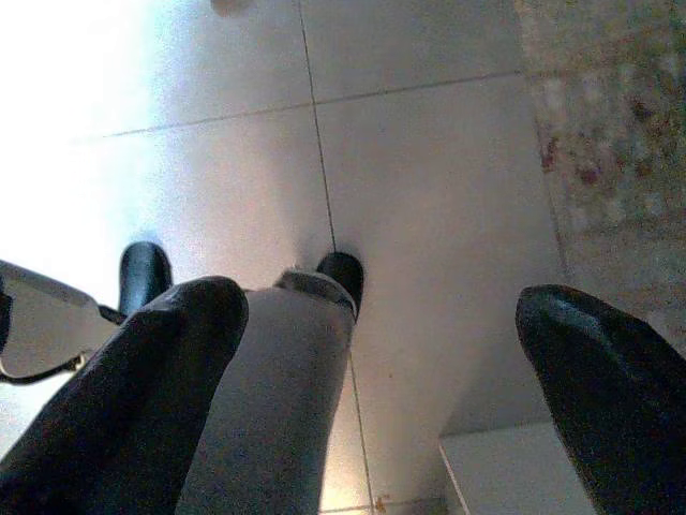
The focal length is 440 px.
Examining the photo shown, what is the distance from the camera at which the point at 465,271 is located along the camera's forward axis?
2.007ft

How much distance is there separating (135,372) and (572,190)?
663mm

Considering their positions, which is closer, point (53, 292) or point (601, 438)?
point (601, 438)

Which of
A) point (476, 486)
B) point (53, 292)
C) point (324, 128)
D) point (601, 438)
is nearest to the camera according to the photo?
point (601, 438)

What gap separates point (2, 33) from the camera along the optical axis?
24.59 inches

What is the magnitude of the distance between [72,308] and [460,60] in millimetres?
560

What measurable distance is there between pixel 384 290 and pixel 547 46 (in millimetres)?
414

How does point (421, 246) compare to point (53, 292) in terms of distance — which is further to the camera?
point (421, 246)

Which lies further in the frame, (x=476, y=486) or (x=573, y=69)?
(x=573, y=69)

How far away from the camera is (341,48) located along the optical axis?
1.983 feet

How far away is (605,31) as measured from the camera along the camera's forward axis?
60.8cm

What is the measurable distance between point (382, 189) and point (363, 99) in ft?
0.422

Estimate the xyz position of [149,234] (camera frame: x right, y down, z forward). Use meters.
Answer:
(-0.277, -0.026, 0.614)

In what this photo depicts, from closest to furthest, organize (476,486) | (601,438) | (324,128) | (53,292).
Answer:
(601,438)
(53,292)
(476,486)
(324,128)

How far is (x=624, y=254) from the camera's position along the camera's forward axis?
61.5 centimetres

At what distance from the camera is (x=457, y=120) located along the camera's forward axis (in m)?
0.607

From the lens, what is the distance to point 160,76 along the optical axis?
61.3 cm

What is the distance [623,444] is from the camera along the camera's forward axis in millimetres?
67

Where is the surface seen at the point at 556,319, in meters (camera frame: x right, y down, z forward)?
(0.042, 0.013, 0.085)

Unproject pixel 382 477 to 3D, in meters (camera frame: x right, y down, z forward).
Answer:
(0.055, 0.324, 0.622)

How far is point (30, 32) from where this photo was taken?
2.039 ft

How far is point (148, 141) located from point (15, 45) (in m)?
0.240
